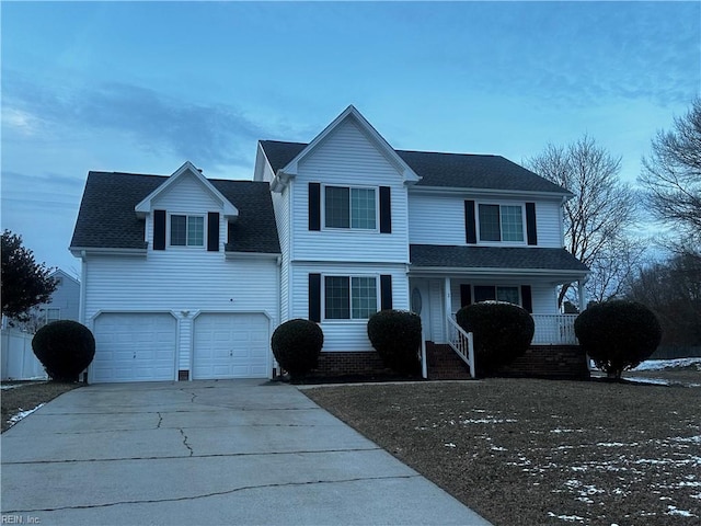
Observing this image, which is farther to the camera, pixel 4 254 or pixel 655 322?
pixel 4 254

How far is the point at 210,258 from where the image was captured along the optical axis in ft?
64.7

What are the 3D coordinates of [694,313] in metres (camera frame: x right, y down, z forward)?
(20.91, 3.09, 38.78)

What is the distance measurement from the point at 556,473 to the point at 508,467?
55 cm

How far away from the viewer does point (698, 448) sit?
782cm

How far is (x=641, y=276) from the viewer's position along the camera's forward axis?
1870 inches

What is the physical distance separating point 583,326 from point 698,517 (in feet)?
47.2

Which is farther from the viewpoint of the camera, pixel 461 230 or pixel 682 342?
pixel 682 342

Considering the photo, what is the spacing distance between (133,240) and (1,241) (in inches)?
300

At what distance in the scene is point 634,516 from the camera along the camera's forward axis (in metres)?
5.31

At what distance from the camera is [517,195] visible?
72.4 feet

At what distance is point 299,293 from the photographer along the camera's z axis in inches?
737

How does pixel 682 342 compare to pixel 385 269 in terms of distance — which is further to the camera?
pixel 682 342

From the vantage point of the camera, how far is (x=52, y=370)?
17.5m

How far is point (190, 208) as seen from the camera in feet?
65.3

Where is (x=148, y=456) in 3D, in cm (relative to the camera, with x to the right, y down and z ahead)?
(-252, 241, 798)

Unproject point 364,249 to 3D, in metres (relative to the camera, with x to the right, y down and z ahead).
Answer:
(0.42, -0.42, 19.39)

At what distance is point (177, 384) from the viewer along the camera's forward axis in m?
17.8

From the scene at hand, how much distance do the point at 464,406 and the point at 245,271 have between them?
10395 mm

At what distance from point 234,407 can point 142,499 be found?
21.2ft

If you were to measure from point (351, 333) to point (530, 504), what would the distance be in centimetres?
1327

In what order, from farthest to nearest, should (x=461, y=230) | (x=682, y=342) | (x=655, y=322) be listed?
(x=682, y=342), (x=461, y=230), (x=655, y=322)

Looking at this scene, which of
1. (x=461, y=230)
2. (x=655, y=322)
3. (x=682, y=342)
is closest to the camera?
(x=655, y=322)
